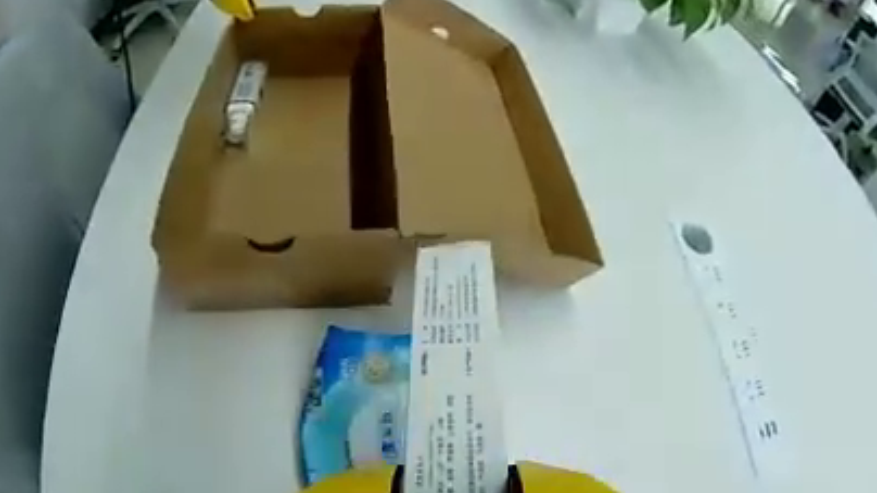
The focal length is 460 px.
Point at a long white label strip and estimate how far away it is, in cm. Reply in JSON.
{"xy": [459, 463], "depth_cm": 10.8}
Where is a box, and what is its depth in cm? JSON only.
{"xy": [400, 133], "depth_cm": 30.9}
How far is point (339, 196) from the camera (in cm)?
37.5
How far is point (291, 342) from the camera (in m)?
0.302
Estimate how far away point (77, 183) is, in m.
0.329
